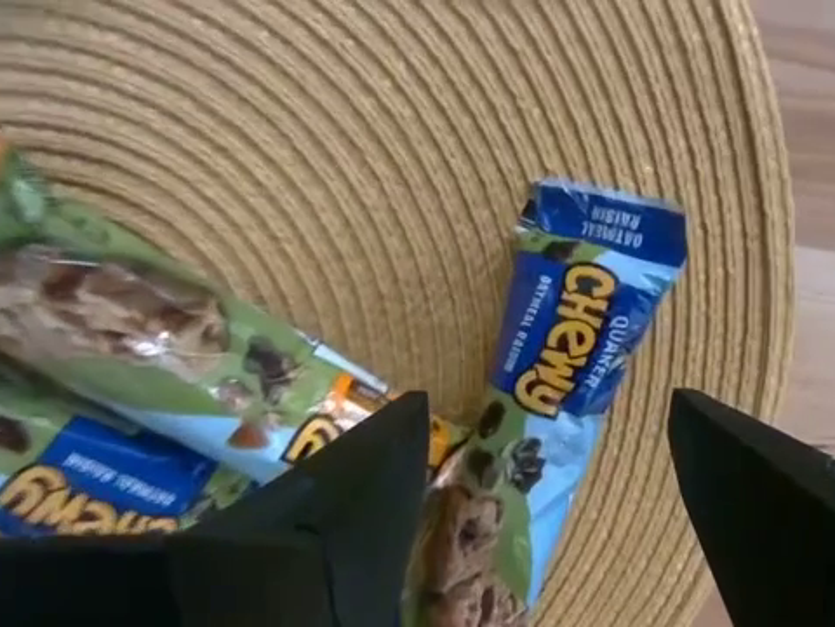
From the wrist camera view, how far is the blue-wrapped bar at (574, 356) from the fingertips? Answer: approximately 2.4 cm
